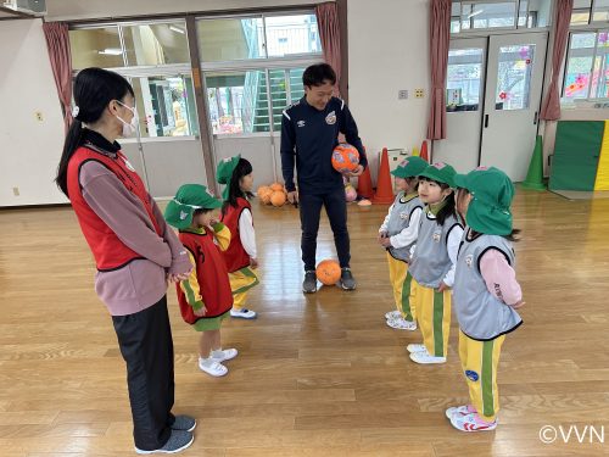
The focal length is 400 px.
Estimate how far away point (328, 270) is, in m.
3.246
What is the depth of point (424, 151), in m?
6.059
